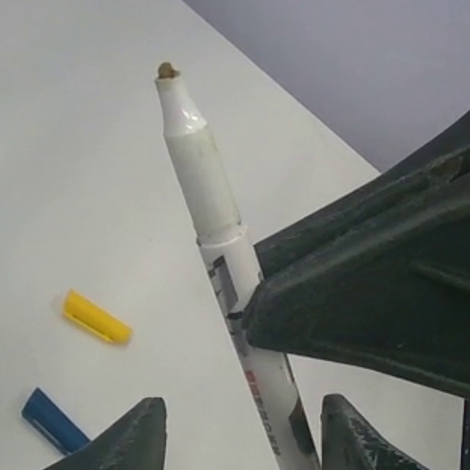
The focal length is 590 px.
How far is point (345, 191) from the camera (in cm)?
57.8
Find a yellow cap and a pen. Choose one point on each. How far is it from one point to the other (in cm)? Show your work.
Yellow cap: pixel (80, 312), depth ~ 32.6 cm
Pen: pixel (225, 244), depth ~ 10.5 cm
Offset across the image ~ 10.0 cm
Depth offset = 32.6 - 10.5 = 22.1 cm
Straight-line distance = sqrt(offset across the image**2 + depth offset**2) = sqrt(10.0**2 + 22.1**2) = 24.3 cm
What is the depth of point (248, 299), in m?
0.114
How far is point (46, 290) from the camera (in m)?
0.329
